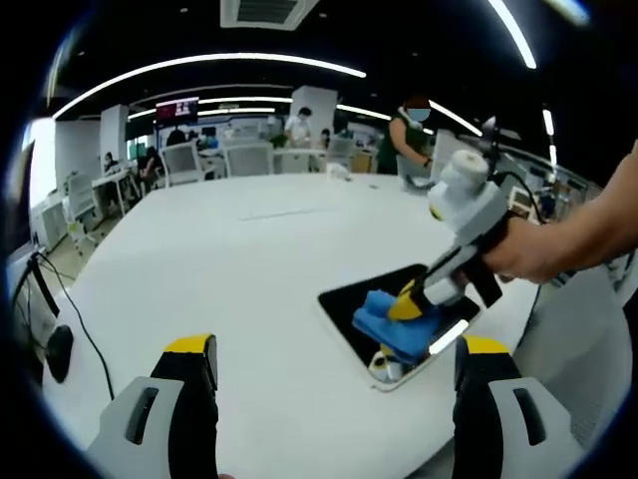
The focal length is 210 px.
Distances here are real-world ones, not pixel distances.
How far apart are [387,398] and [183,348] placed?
0.603 feet

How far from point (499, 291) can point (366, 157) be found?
4.084 meters

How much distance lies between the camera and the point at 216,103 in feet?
12.969

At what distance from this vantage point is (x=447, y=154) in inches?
44.54

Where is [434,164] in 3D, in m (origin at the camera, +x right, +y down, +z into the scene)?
(0.633, -0.494, 1.126)

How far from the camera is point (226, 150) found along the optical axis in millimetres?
1551

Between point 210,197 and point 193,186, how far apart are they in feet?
0.992

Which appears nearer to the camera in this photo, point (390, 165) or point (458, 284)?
point (458, 284)

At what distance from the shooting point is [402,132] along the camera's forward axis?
137.7cm

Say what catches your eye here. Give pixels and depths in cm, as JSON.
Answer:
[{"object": "large white table", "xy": [229, 259], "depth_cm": 35.0}, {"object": "blue cleaning cloth", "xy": [389, 324], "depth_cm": 23.3}]

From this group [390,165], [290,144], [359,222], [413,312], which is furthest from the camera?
[290,144]

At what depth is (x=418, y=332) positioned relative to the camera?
216 mm

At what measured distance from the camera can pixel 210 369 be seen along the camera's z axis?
75mm

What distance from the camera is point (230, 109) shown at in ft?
13.846

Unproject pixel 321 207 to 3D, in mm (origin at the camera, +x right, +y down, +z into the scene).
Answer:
(-30, -115, 644)

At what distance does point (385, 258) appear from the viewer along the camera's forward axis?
0.403 metres

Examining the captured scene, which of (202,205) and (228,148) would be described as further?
(228,148)

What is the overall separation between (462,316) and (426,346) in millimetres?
102
